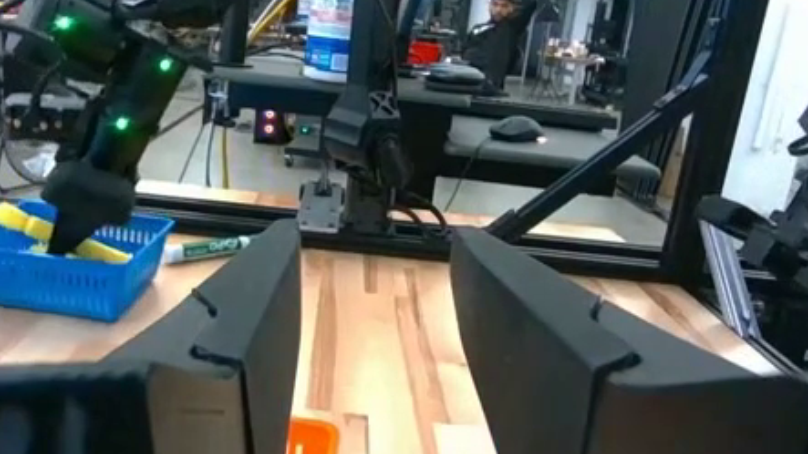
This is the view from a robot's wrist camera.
Question: Shift the hand to face the orange bin located at (314, 438): how much over and up or down? Don't use digits.
Answer: Left by two centimetres, down by eighteen centimetres.

Question: How far must I push the gripper forward so the fingertips line up with the orange bin located at (314, 438)? Don't use digits.
Answer: Thirteen centimetres.

